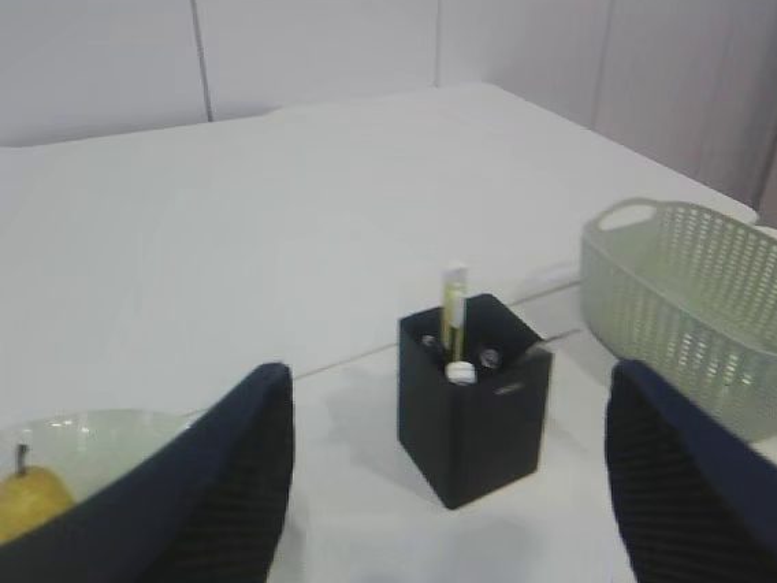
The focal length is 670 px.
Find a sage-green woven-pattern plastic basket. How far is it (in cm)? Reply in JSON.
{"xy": [694, 294], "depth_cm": 63.1}
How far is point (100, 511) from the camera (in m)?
0.07
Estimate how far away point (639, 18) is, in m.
1.33
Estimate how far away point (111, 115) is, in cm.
92.8
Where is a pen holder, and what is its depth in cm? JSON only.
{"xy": [472, 435], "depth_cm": 40.3}
